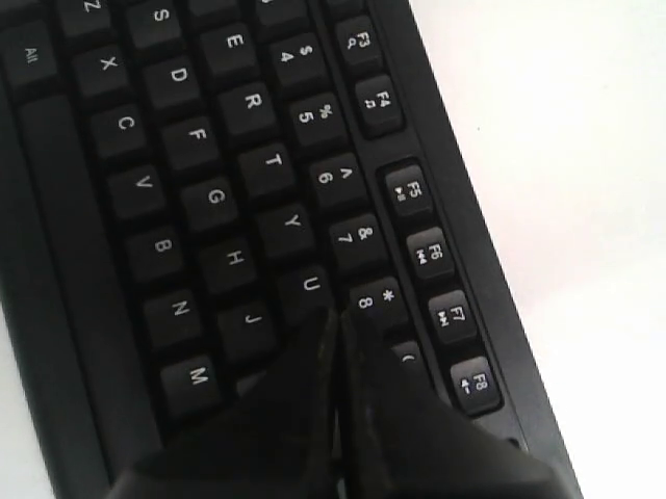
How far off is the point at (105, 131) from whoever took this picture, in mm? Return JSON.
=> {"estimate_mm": 152}
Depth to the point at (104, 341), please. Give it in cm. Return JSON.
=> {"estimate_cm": 14.7}
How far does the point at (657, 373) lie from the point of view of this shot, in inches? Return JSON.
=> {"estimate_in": 6.6}
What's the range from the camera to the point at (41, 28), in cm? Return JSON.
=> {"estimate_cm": 15.6}
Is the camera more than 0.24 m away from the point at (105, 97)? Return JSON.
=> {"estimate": false}
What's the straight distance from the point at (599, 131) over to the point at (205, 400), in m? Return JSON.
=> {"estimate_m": 0.154}
